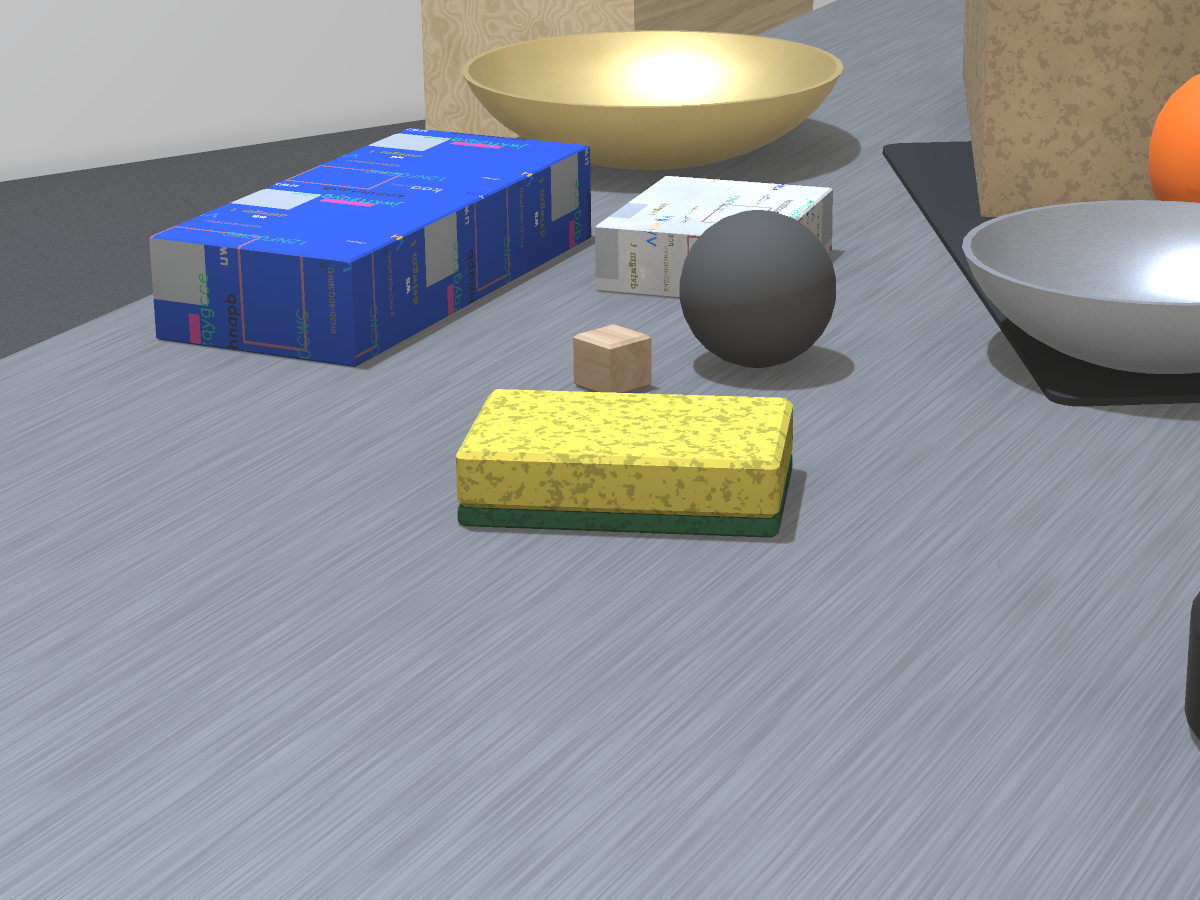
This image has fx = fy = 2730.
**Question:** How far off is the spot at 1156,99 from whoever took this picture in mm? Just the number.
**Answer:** 1156

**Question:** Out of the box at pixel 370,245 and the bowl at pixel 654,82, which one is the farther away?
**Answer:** bowl

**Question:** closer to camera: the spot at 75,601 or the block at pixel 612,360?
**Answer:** spot at 75,601

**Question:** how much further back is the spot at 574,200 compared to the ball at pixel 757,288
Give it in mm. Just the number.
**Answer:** 187

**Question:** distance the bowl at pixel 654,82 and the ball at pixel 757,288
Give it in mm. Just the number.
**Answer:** 441

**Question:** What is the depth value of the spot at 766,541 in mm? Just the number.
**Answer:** 830

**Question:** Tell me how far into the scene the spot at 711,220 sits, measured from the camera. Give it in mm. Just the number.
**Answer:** 1084

